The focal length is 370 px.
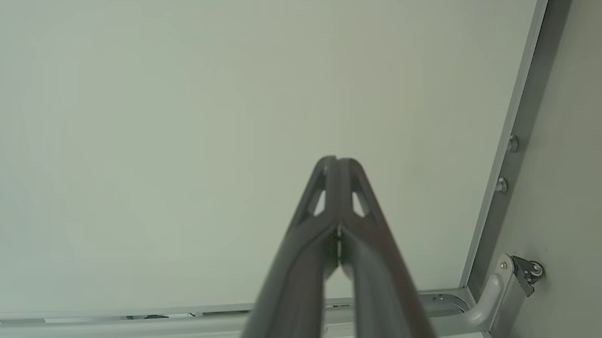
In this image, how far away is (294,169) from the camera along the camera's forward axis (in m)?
0.741

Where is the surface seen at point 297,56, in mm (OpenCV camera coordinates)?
(-5, -193, 622)

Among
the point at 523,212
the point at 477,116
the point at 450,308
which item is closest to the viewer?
the point at 477,116

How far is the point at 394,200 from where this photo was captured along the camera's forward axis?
0.789 m

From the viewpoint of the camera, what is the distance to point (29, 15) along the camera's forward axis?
0.560m

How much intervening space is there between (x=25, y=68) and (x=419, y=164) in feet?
2.352

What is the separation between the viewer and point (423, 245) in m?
0.861

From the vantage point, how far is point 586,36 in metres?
0.564

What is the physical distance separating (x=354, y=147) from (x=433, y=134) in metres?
0.157

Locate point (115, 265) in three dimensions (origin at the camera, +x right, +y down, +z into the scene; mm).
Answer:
(-399, 207, 843)

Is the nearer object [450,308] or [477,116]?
[477,116]

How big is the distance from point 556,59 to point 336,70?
16.37 inches

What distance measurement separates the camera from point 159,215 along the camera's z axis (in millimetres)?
773

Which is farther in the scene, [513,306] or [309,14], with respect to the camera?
[513,306]

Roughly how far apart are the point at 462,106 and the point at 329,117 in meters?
0.253

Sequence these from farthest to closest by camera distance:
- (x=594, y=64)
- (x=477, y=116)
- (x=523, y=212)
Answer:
(x=523, y=212) → (x=477, y=116) → (x=594, y=64)

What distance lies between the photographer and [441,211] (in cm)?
81.1

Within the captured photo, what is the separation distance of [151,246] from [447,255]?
26.38 inches

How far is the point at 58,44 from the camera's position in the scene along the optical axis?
0.586 metres

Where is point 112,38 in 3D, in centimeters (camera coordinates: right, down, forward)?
(-29.8, -20.8, 58.7)

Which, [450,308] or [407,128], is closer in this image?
[407,128]

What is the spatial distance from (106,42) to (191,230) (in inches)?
15.67

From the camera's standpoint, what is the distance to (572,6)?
589 millimetres
